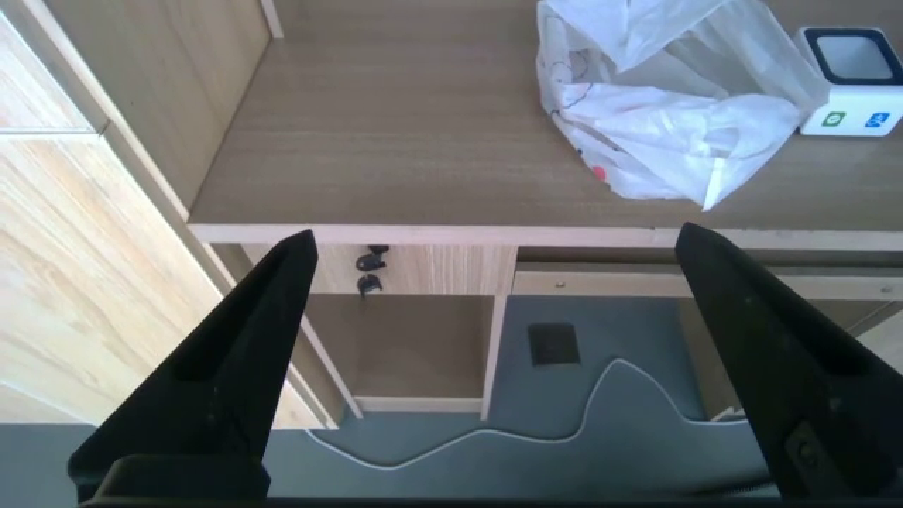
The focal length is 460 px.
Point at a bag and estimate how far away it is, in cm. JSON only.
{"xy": [700, 107], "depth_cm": 37.4}
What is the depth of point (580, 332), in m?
1.145
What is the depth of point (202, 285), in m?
0.503
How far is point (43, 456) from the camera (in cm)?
102.3
